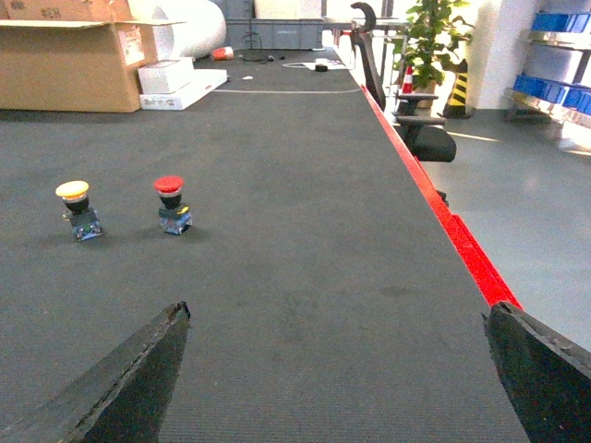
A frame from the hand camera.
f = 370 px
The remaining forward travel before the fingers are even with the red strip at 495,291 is 0.274 m.
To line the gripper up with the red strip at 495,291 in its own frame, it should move 0.221 m to the right and 0.218 m down.
